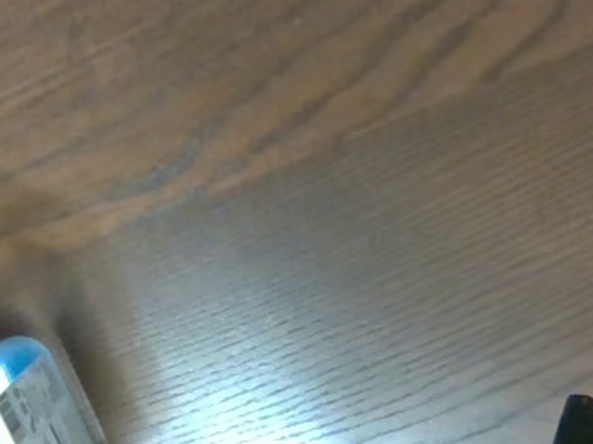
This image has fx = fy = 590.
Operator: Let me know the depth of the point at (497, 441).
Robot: ~30.9 cm.
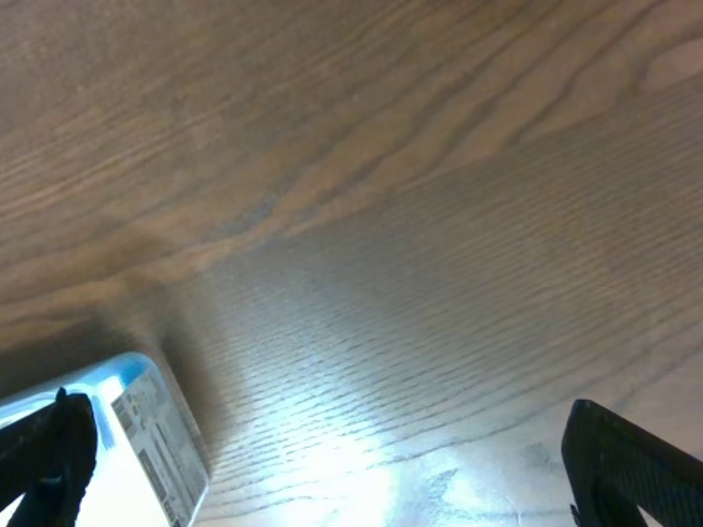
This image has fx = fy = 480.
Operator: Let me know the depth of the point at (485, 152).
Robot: ~28.1 cm.
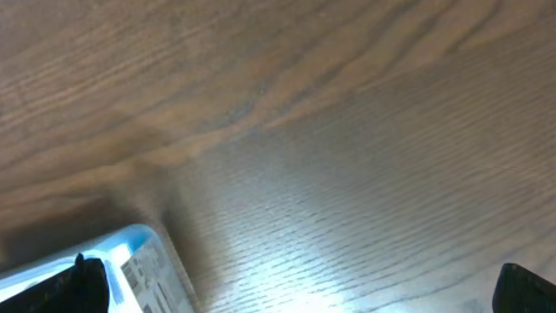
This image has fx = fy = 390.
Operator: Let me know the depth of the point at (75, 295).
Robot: ~8.6 cm.
